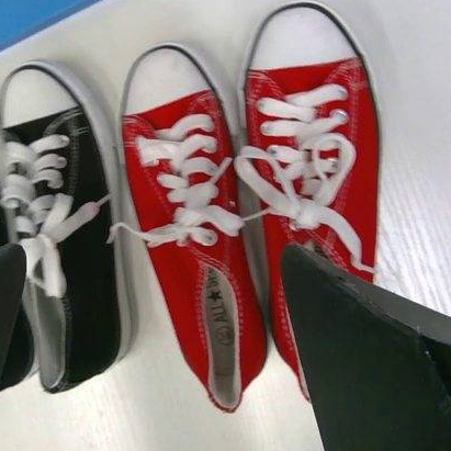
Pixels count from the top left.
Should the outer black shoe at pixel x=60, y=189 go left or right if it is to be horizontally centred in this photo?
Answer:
Right
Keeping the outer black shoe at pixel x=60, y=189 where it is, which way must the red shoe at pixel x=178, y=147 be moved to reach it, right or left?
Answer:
Left
